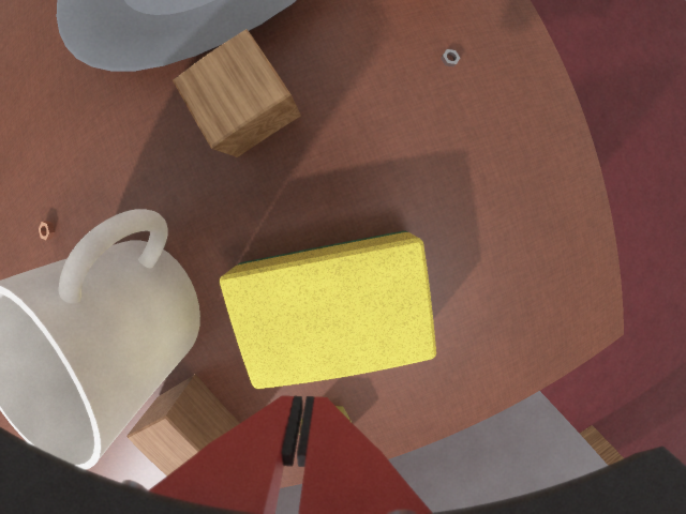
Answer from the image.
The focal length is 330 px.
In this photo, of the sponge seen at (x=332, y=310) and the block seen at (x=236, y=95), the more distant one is the sponge.
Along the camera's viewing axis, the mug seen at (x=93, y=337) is 4 inches out.
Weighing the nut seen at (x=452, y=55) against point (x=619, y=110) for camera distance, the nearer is the nut seen at (x=452, y=55).
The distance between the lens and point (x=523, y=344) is 8 inches.
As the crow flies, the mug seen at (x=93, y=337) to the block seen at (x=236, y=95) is 5 inches.
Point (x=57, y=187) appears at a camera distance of 7 inches.
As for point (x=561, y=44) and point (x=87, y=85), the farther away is point (x=561, y=44).
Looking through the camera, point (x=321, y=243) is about 7 inches away.
